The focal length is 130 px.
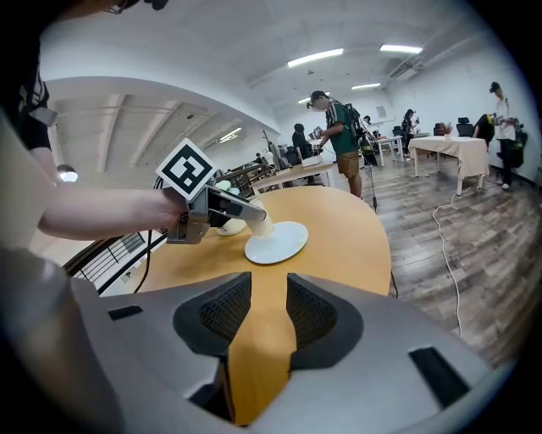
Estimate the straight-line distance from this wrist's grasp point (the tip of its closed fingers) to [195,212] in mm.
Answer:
135

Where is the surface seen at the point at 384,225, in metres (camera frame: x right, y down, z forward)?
(1.268, 0.134, 1.138)

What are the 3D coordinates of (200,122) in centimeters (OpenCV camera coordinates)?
(-246.7, -325.6, 367.5)

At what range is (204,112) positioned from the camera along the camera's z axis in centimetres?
323.2

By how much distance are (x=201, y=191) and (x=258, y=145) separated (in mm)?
5692

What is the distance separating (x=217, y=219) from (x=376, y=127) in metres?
7.074

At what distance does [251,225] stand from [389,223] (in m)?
1.628

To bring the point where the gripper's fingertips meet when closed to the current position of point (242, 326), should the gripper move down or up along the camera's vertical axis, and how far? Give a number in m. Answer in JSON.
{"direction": "down", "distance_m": 0.103}

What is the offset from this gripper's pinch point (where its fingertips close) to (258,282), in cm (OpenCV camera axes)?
(-1.2, 6.9, 10.3)

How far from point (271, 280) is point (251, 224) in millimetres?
116

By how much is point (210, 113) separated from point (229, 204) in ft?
16.486

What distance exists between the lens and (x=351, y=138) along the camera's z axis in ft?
3.899

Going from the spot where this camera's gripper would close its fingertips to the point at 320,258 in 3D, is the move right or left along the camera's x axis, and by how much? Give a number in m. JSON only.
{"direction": "right", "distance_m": 0.098}

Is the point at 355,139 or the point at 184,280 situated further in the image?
the point at 355,139

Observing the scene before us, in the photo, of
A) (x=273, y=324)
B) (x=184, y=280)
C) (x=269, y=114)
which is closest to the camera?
(x=273, y=324)

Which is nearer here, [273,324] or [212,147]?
[273,324]

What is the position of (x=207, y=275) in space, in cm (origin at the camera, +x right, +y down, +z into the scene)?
(-14.5, 14.7, 26.9)

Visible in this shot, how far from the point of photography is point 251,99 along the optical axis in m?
2.891

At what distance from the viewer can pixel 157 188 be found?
181 mm

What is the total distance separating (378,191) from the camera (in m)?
1.837

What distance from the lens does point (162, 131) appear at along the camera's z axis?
3.089m

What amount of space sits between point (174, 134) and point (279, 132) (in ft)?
13.337

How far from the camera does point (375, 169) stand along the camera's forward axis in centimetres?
293.0

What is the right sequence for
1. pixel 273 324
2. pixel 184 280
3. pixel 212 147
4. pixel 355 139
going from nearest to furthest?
1. pixel 273 324
2. pixel 184 280
3. pixel 355 139
4. pixel 212 147

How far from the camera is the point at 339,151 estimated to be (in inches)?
52.87

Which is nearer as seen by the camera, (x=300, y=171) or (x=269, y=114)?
(x=300, y=171)

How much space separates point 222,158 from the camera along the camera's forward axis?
17.986 feet
